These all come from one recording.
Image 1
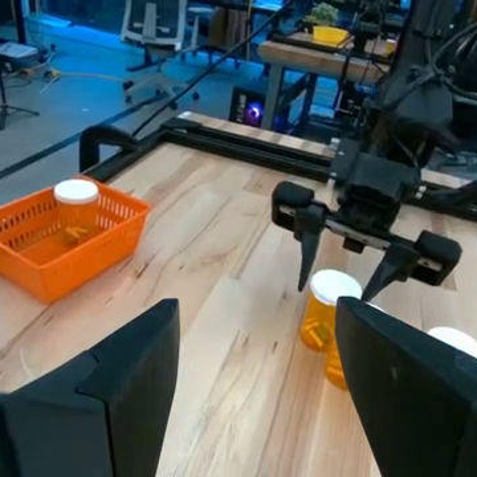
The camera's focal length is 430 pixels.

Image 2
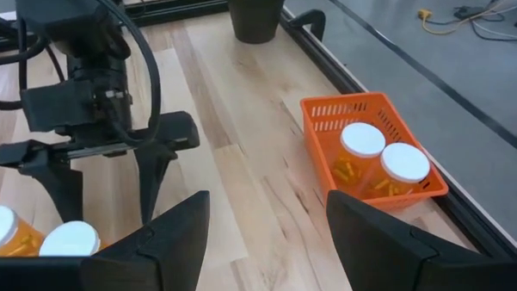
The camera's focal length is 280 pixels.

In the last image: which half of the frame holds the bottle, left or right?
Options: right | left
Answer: left
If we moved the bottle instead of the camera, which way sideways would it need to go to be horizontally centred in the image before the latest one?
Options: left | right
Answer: left
